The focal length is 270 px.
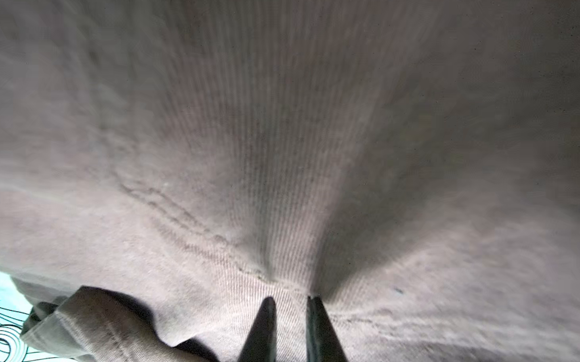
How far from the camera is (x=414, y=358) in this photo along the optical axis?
0.334 ft

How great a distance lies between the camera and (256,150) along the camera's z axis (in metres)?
0.06

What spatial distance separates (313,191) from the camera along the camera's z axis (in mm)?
66

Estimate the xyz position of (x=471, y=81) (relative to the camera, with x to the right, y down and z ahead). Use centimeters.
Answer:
(2.8, -1.5, 4.0)

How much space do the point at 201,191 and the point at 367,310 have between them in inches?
2.55

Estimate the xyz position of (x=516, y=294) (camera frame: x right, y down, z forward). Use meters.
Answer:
(0.050, 0.024, 0.062)

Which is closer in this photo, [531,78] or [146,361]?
[531,78]

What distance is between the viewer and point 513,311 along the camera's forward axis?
0.07 m

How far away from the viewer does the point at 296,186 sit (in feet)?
0.22

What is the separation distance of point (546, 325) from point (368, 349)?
0.207 ft

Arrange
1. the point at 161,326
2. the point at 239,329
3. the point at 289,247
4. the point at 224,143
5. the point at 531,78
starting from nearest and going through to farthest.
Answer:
the point at 531,78 < the point at 224,143 < the point at 289,247 < the point at 239,329 < the point at 161,326

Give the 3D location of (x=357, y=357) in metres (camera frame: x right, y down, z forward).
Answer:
(0.028, 0.068, 0.117)

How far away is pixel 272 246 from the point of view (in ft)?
0.28

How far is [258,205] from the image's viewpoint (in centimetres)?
7.5

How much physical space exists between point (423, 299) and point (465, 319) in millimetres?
11

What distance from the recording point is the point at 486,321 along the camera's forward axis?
72 millimetres

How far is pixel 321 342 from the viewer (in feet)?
0.25

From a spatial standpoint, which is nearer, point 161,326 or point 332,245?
point 332,245

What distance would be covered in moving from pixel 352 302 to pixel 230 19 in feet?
0.28

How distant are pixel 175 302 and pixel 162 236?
0.08m

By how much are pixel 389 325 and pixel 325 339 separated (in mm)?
28

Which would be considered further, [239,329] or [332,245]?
[239,329]

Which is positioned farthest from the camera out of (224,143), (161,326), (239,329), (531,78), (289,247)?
(161,326)
